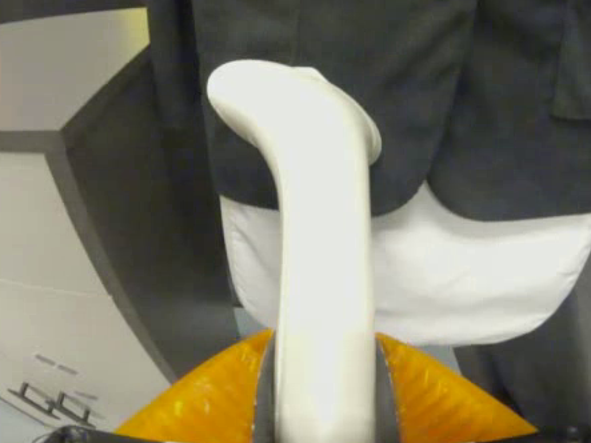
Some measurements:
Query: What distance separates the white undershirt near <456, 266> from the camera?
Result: 34.6 cm
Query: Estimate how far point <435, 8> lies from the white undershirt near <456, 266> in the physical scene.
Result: 23.6 cm
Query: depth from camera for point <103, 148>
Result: 26.3 cm
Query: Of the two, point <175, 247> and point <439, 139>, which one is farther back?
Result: point <175, 247>
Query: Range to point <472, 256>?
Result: 34.1 cm
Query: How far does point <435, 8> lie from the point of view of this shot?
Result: 22.5 cm
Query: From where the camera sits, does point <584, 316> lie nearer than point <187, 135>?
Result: no
